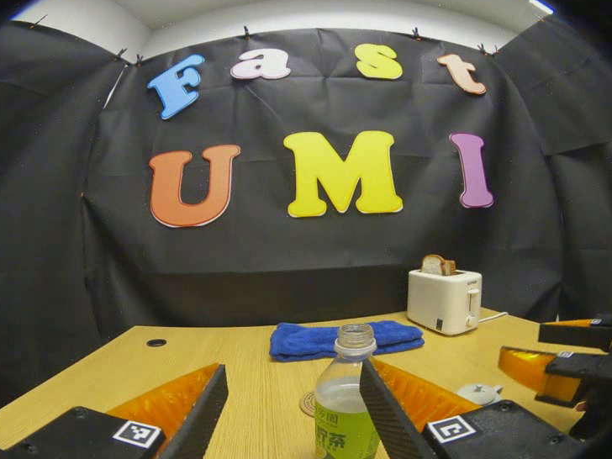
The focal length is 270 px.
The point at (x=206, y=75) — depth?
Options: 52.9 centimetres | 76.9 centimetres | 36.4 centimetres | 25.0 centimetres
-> 76.9 centimetres
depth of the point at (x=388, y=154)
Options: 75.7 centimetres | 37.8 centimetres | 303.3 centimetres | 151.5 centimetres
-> 75.7 centimetres
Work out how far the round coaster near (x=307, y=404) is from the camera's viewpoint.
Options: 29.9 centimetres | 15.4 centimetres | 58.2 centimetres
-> 29.9 centimetres
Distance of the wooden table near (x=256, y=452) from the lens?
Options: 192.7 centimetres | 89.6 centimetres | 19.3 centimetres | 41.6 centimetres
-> 19.3 centimetres
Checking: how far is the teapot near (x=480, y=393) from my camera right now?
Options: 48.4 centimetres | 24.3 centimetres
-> 24.3 centimetres
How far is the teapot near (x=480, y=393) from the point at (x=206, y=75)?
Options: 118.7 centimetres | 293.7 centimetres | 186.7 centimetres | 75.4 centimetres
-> 118.7 centimetres
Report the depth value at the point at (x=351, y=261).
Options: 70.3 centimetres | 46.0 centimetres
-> 70.3 centimetres
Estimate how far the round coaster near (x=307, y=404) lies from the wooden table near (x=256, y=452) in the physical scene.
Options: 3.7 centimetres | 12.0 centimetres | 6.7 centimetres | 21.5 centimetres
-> 12.0 centimetres
